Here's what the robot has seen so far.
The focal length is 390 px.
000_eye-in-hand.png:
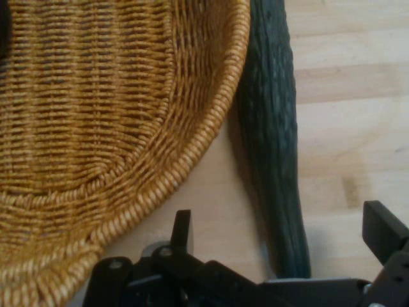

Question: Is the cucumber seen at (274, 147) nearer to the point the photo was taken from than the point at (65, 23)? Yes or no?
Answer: Yes.

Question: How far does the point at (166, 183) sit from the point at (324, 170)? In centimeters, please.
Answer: 11.3

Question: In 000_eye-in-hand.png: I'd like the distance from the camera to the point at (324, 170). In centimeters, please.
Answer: 23.5

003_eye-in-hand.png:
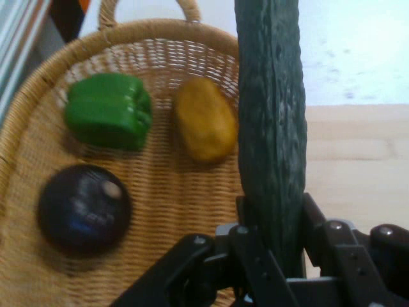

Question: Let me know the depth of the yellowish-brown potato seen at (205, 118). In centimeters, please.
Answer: 36.9

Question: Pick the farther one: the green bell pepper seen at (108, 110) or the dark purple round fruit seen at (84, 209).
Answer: green bell pepper

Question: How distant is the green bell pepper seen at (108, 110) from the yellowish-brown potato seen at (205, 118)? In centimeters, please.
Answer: 9.3

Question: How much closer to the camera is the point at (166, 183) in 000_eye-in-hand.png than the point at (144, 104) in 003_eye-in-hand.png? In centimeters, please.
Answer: 22.3

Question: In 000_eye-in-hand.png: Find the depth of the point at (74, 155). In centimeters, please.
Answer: 24.0

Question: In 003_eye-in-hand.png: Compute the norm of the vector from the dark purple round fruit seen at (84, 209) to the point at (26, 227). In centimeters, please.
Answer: 8.2

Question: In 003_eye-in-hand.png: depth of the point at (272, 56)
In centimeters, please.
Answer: 15.1

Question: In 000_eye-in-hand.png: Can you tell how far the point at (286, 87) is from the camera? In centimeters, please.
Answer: 22.2

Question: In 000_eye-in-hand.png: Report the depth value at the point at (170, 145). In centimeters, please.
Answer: 23.6

